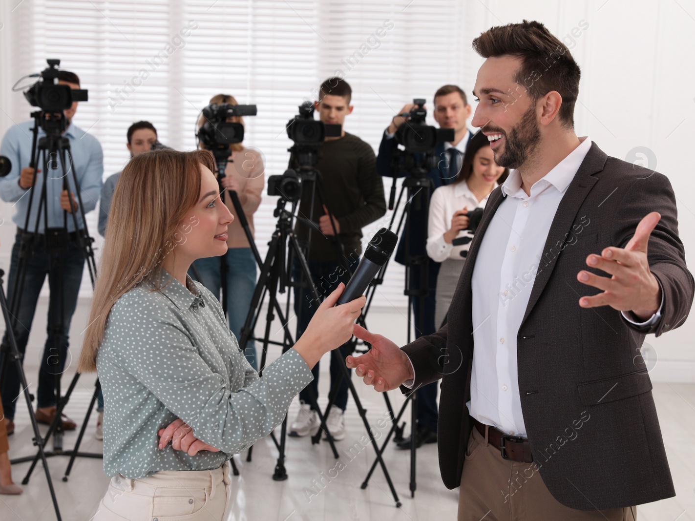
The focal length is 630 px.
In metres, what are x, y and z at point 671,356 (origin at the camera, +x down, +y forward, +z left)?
(0.70, 4.56, -2.36)

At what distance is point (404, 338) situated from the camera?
15.5 ft

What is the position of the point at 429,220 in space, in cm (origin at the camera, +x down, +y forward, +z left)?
(-20, 315, -41)

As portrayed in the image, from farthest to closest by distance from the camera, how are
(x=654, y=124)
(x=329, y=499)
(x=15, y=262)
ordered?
1. (x=654, y=124)
2. (x=15, y=262)
3. (x=329, y=499)

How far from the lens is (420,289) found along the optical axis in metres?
2.96

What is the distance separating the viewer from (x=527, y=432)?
125cm

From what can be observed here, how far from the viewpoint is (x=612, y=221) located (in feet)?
3.79

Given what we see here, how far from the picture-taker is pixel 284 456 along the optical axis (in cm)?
314

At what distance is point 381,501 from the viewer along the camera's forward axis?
2.75 m

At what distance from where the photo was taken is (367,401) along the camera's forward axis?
4.10 metres

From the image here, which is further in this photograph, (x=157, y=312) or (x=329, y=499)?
(x=329, y=499)

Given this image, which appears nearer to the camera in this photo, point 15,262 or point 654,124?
point 15,262

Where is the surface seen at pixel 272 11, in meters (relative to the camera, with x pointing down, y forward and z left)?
(-1.81, 4.56, 0.54)

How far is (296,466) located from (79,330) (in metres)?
2.09

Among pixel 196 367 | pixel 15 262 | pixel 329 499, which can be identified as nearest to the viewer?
pixel 196 367

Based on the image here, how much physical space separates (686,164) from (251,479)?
3.56m

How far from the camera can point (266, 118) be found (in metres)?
4.60

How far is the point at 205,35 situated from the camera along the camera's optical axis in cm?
457

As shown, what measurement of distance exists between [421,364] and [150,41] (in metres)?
3.94

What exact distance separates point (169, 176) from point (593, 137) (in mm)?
3806

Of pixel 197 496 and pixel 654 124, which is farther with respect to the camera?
pixel 654 124

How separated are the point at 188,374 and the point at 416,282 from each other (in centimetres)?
198

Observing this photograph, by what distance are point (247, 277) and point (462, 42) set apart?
2435mm
